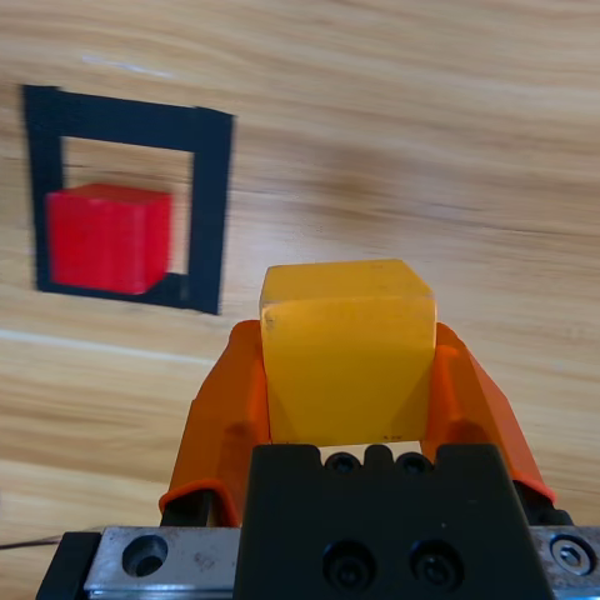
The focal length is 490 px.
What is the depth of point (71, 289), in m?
0.263
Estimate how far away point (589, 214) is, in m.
0.237
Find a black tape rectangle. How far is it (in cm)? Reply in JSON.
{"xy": [211, 214], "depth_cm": 24.5}
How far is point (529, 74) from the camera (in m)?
0.216
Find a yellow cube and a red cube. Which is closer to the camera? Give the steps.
Yellow cube: pixel (346, 339), depth ~ 11.5 cm
Red cube: pixel (105, 238), depth ~ 21.0 cm
Depths: 11.5 < 21.0
Closer: yellow cube
